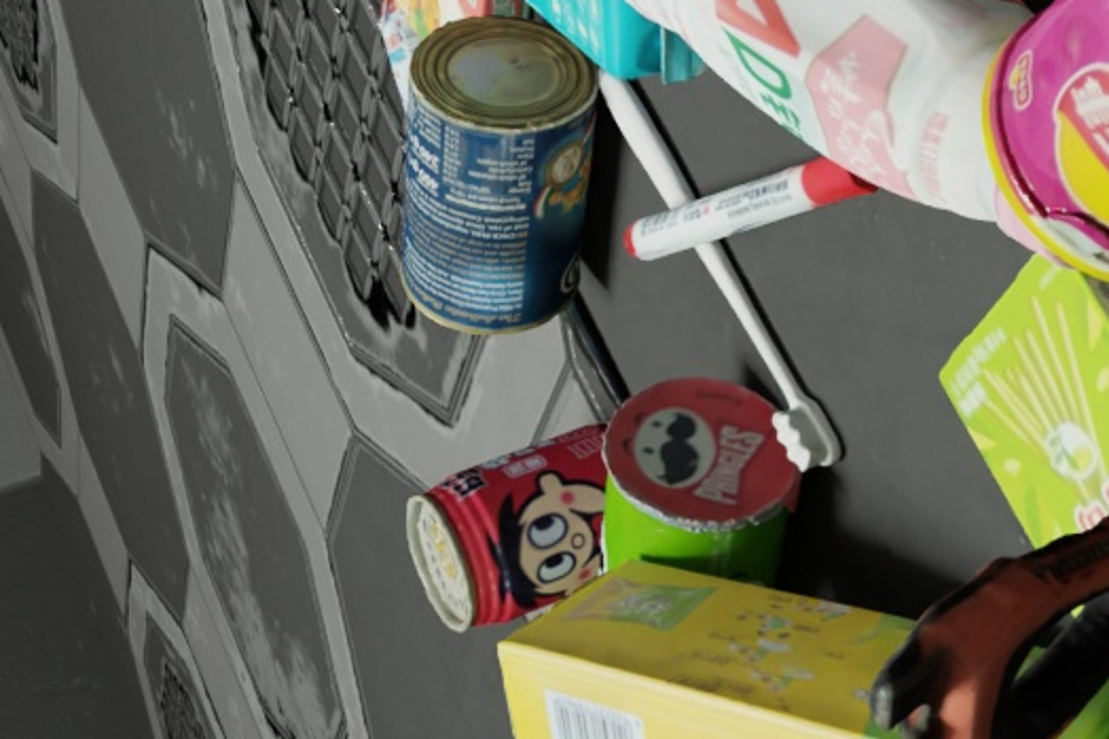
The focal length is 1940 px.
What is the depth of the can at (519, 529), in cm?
82.8
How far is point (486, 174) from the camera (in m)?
0.745
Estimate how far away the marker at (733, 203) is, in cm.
65.7
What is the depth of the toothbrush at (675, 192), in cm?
70.9
